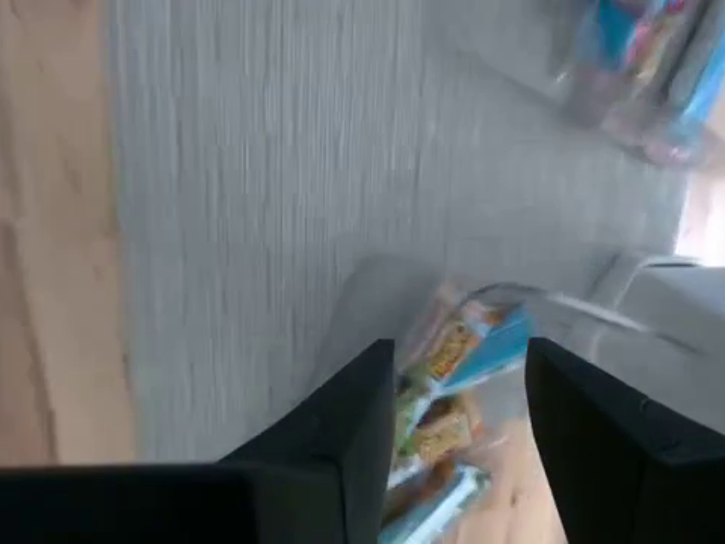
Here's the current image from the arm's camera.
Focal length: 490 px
Question: Work out how far pixel (536, 367) is from the camera's viewpoint.
1) 0.7 in 2) 3.6 in 3) 2.1 in 4) 1.3 in
Answer: 2)

Question: Depth estimate for pixel (542, 490), please.
1) 14.2 in 2) 8.3 in
Answer: 1)

Question: Determine the distance from pixel (455, 431) to pixel (138, 331).
1) 4.7 in 2) 7.1 in
Answer: 2)

Question: How far off is pixel (577, 58) from whoever took this picture?
1) 6.0 in 2) 1.9 in 3) 3.4 in 4) 10.4 in
Answer: 4)

Question: Relative to the camera, is pixel (671, 38) nearer than pixel (138, 331)?
1) Yes 2) No
Answer: 2)

Question: How far back from pixel (139, 197) is pixel (455, 431) along the optical axis?
1) 2.8 in 2) 1.3 in
Answer: 1)

